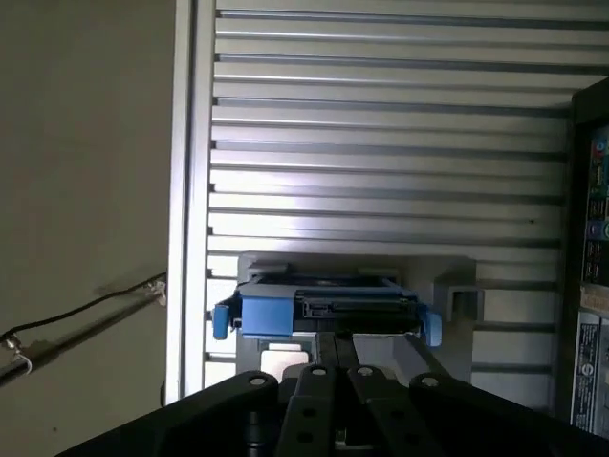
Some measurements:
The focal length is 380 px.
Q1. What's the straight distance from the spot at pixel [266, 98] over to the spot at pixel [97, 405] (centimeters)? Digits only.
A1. 128.4

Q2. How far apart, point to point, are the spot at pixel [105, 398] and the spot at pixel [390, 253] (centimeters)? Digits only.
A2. 125.0

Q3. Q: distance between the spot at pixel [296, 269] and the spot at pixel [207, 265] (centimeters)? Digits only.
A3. 8.4

